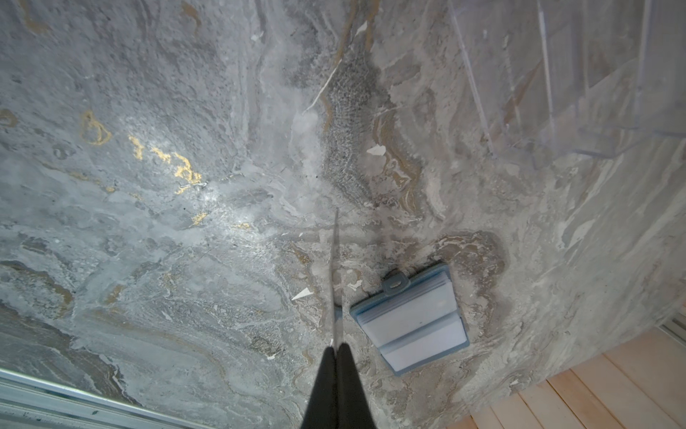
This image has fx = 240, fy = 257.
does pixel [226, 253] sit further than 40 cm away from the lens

no

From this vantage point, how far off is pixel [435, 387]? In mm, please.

394 mm

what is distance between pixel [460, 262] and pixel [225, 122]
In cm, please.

23.1 cm

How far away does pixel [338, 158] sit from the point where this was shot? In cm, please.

15.7 cm

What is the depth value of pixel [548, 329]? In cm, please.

36.5 cm

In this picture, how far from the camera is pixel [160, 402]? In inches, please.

10.2 in

